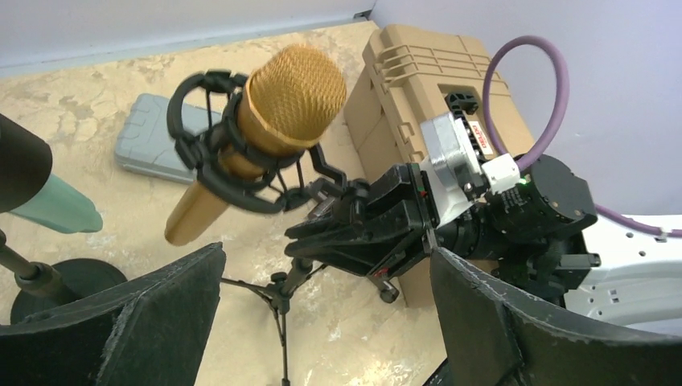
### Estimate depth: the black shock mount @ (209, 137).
182 mm

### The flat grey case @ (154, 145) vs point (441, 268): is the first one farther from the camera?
yes

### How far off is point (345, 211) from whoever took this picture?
258 mm

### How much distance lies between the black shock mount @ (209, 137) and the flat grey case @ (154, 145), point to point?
354 mm

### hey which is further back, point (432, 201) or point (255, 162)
point (432, 201)

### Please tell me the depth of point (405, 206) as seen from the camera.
251 mm

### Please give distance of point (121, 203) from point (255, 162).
388 mm

